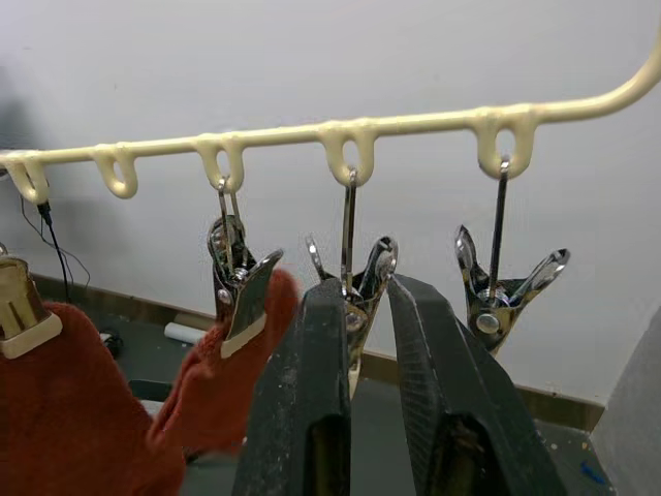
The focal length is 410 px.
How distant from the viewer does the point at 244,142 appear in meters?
0.150

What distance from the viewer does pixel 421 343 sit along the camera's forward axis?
0.073 metres

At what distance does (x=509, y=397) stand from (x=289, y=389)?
3.6cm

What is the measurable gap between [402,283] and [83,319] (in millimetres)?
175

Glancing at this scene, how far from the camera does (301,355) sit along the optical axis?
70 mm

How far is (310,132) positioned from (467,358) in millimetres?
98

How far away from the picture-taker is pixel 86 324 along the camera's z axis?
198mm

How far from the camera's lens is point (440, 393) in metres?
0.063

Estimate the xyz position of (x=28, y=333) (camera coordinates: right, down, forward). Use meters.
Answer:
(-0.133, 0.038, 0.175)

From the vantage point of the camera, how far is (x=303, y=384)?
6.5 centimetres

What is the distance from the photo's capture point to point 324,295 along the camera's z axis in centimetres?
8.6

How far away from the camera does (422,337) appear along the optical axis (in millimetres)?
74

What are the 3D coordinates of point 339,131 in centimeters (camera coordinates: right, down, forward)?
(0.3, -3.9, 13.9)
